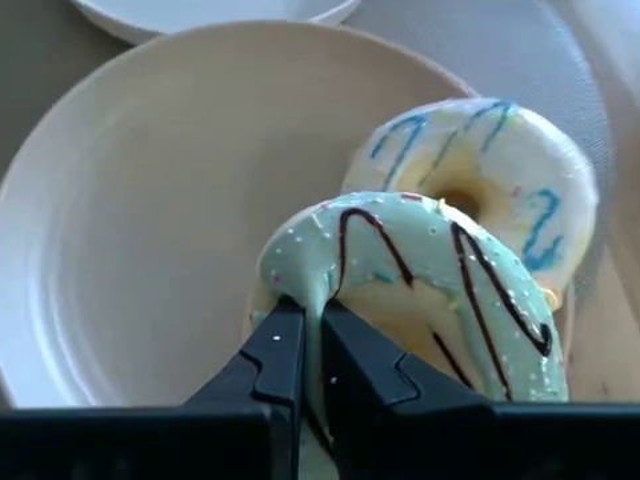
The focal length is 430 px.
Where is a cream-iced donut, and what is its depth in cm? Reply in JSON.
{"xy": [474, 152], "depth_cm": 15.0}
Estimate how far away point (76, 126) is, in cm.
16.1
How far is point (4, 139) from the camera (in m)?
0.20
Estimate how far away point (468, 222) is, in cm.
10.5
